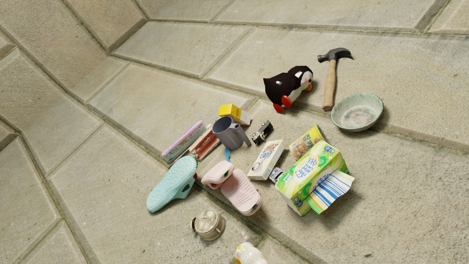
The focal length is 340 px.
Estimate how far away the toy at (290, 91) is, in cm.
124.0
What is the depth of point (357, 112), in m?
1.03
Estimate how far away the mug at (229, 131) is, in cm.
122.2
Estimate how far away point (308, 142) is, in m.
0.98
